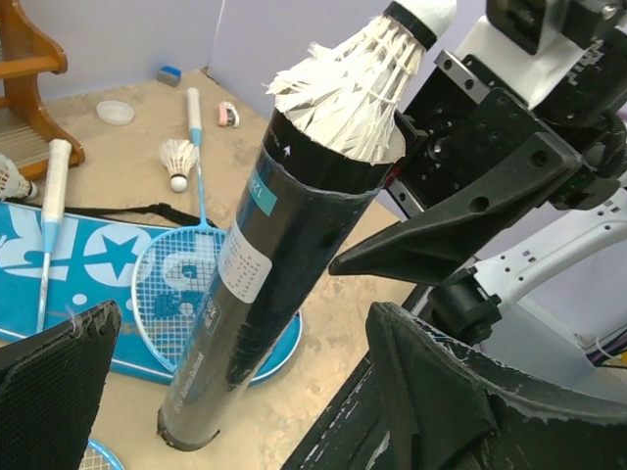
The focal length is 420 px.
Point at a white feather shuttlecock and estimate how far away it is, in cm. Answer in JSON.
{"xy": [339, 93], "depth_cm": 18.1}
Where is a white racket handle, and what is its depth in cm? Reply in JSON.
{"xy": [59, 146], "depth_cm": 61.5}
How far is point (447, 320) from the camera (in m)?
0.545
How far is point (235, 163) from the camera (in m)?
0.810
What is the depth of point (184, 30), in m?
0.921
